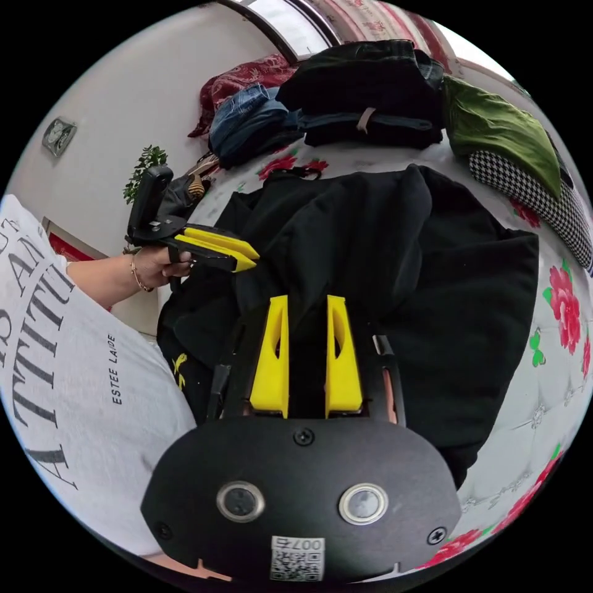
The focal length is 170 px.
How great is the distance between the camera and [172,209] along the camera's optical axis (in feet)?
2.083

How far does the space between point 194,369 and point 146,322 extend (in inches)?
104.41

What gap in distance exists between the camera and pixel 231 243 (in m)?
0.200

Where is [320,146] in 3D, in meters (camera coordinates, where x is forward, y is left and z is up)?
(0.429, -0.082, 0.510)

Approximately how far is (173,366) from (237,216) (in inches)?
13.98

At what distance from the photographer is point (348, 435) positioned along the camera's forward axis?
0.141ft

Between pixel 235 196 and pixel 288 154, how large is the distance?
0.314 meters

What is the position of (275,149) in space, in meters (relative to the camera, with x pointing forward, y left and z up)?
(0.580, 0.087, 0.659)

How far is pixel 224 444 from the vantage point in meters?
0.041

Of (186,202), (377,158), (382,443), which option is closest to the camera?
(382,443)

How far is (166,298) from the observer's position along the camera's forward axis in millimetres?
472

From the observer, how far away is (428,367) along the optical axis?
0.123m

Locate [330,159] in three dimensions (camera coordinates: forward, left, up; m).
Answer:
(0.373, -0.095, 0.386)

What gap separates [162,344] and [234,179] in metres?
0.689

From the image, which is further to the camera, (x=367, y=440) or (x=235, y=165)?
(x=235, y=165)

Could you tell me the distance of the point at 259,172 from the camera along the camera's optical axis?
0.529 m

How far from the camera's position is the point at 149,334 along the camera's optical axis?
208.5 cm

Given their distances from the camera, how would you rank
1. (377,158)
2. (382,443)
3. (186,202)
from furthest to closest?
(186,202) > (377,158) > (382,443)

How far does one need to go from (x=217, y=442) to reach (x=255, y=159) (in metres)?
0.913

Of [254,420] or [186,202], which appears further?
[186,202]

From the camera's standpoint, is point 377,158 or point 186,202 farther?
point 186,202

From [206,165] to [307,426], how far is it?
147.2cm

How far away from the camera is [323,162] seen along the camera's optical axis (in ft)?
1.251
